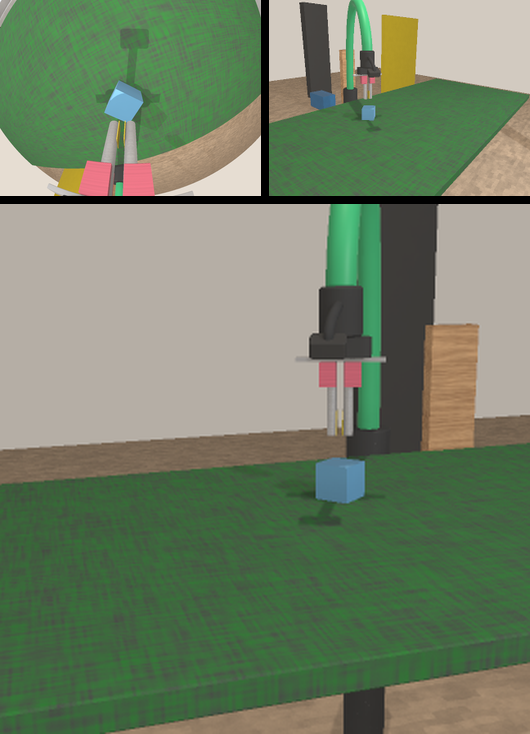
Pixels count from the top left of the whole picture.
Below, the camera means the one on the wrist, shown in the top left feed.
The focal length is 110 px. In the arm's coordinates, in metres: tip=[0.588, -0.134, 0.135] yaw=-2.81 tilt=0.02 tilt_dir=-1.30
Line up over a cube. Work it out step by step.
Cube: at (124, 102)
Going straight down, the gripper lands at: (123, 111)
Error right in the image ~ 0.002 m
Error up in the image ~ 0.017 m
Image right, in the arm's axes = (cos(yaw), sin(yaw)) = (cos(-2.81), sin(-2.81)) = (-0.946, -0.326)
Image up, in the arm's axes = (-sin(yaw), cos(yaw)) = (0.326, -0.946)
Move = error right * image right + error up * image up = 0.002 * (-0.946, -0.326) + 0.017 * (0.326, -0.946) = (0.004, -0.017) m
New position = tip + move = (0.588, -0.134) + (0.004, -0.017) = (0.592, -0.151) m
Distance to move = sqrt(0.004**2 + (-0.017)**2) = 0.017 m
Already lined up (within 0.02 m)? 0.017 < 0.02, so yes
